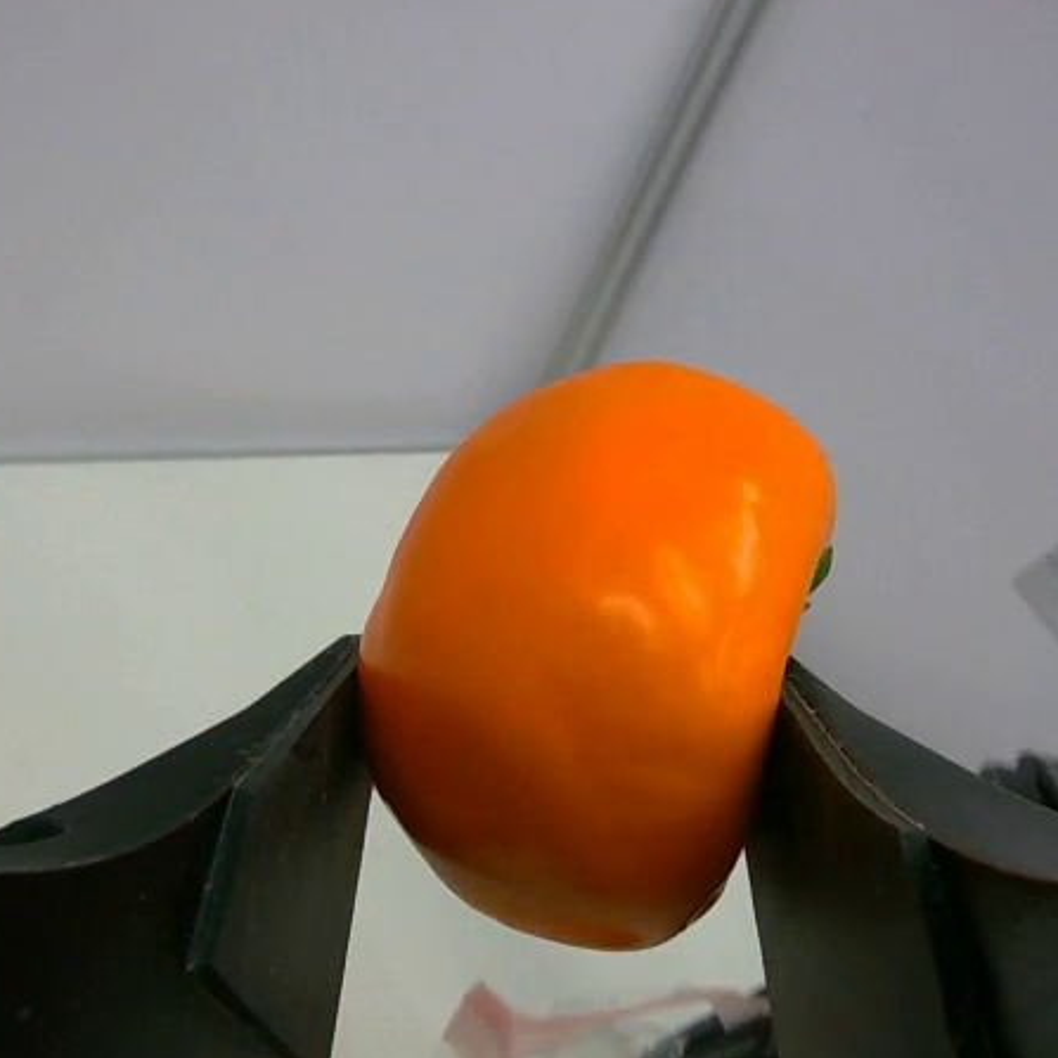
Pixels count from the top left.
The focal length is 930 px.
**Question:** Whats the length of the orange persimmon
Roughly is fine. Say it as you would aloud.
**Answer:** eight centimetres

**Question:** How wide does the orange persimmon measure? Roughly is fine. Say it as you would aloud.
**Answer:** five centimetres

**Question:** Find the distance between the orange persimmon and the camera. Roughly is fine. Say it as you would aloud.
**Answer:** eleven centimetres

